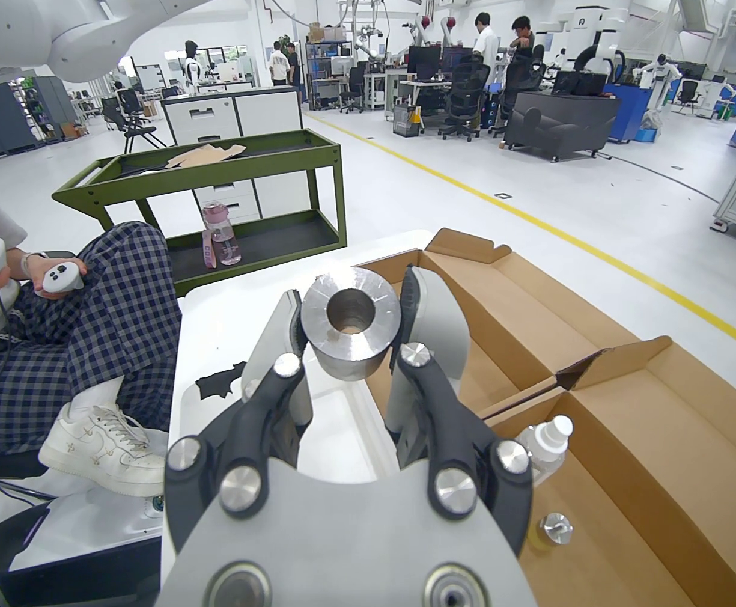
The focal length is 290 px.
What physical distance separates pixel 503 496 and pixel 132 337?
69.0 cm

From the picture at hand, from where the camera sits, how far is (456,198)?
249.2 centimetres

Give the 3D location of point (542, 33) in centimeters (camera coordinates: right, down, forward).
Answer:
(233.4, -359.8, 344.2)

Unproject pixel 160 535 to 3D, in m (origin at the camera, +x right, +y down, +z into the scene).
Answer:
(-0.363, 0.407, 0.471)

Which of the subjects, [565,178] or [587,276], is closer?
[587,276]

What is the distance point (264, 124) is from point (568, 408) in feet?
6.38

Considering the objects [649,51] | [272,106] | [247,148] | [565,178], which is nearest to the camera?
[247,148]

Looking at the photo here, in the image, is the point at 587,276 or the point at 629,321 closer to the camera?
the point at 629,321

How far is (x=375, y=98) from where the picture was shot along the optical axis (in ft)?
18.68

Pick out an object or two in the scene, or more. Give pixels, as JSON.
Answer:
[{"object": "metal bushing", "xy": [351, 322]}]

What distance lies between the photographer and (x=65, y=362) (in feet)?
1.64

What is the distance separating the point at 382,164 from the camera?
3275mm

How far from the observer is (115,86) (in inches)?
180.01

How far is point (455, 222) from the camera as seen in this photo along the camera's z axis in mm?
2118

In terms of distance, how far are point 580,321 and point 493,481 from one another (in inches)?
22.00

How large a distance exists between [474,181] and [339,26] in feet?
15.92

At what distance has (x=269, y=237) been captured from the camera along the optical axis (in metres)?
1.14

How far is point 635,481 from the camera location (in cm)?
26.7
